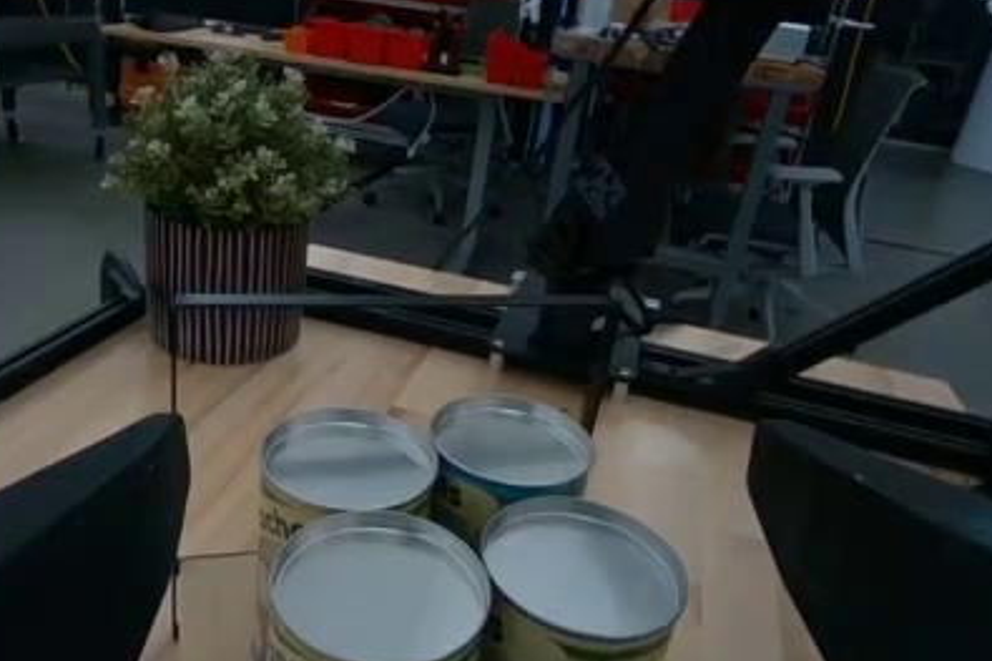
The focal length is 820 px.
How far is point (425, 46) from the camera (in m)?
3.147
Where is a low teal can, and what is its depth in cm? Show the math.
Position in the image: (516, 451)
Edges: (440, 471), (588, 471)
Apparent span = 588 − 440 = 148 px
Actual span ≈ 6.0 cm
Distance from the camera = focal length × actual span / apparent span = 820 × 6.0 / 148 = 33.2 cm
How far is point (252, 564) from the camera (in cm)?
39.0
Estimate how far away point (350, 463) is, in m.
0.311
